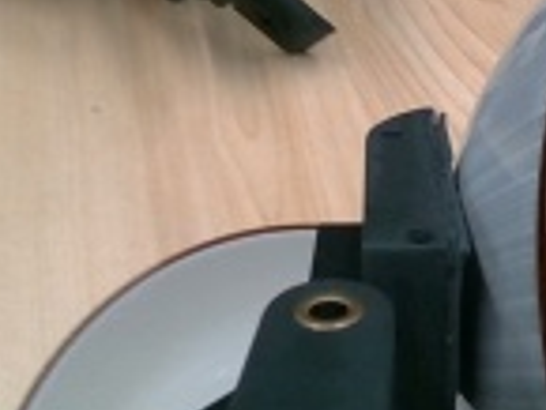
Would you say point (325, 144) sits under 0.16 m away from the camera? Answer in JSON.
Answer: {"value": false}
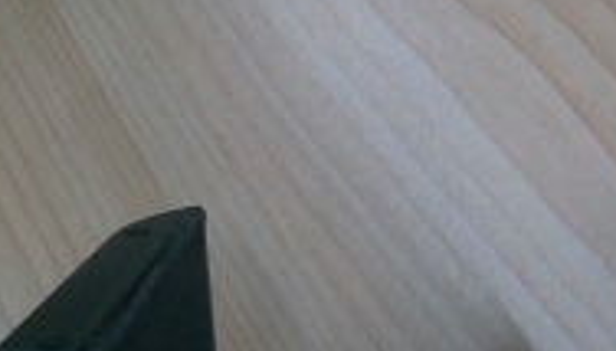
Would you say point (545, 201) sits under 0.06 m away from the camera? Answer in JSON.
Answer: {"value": false}
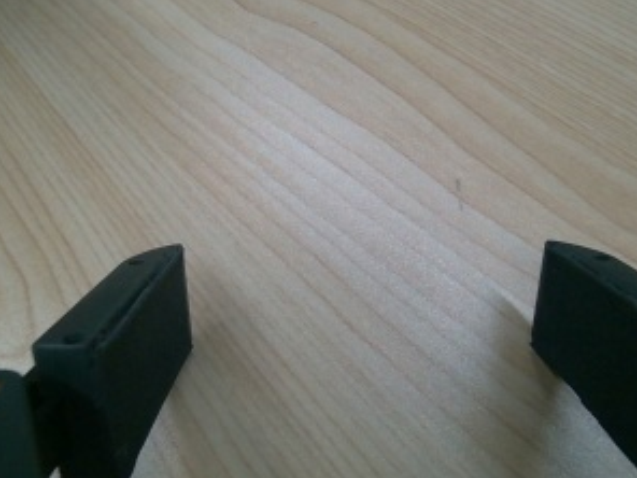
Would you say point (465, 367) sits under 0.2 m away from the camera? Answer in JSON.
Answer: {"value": true}
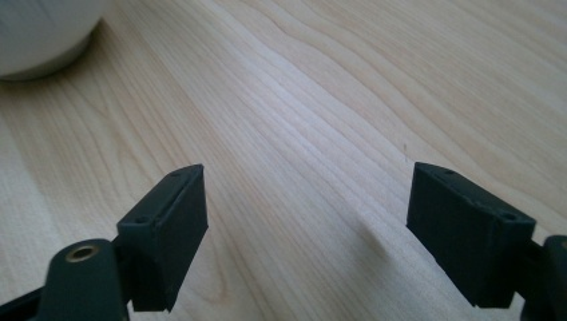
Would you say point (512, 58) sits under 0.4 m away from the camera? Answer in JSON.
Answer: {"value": true}
